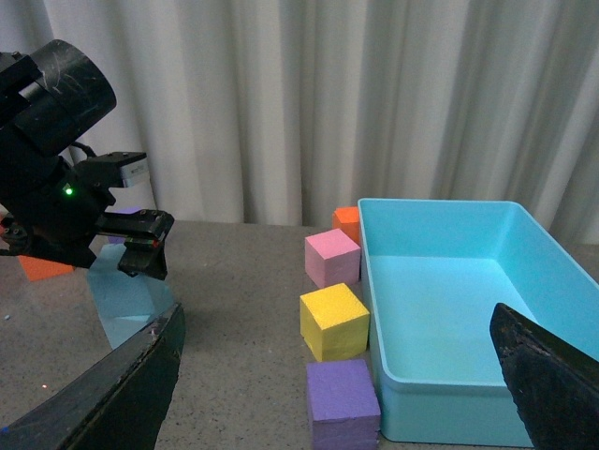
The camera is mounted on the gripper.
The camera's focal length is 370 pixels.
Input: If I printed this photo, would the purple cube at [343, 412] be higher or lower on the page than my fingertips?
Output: lower
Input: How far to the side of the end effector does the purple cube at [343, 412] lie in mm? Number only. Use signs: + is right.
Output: 28
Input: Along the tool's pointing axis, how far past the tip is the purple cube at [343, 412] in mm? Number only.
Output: 115
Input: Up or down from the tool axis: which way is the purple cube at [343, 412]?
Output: down
